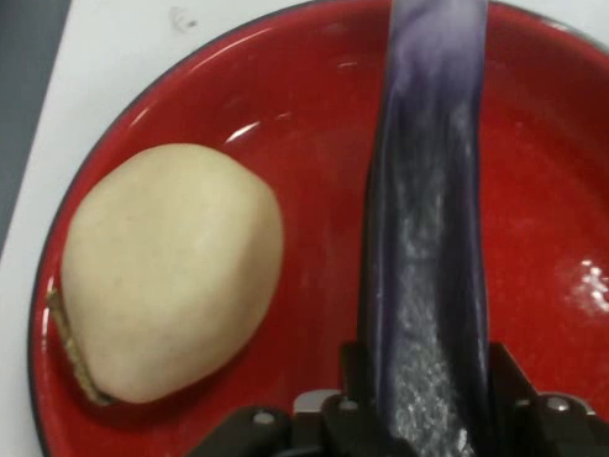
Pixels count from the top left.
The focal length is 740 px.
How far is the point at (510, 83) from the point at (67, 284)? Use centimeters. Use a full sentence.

The distance of the point at (510, 83) from the point at (67, 284) is about 18.1 centimeters.

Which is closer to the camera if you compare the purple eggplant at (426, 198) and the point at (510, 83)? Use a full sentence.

In the comparison between the purple eggplant at (426, 198) and the point at (510, 83), the closer to the camera is the purple eggplant at (426, 198).

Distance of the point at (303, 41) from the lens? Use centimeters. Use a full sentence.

In camera coordinates, the point at (303, 41) has a depth of 29.2 centimeters.

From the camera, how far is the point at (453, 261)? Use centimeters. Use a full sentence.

The camera is separated from the point at (453, 261) by 17.3 centimeters.

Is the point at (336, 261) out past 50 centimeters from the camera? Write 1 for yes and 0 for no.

0

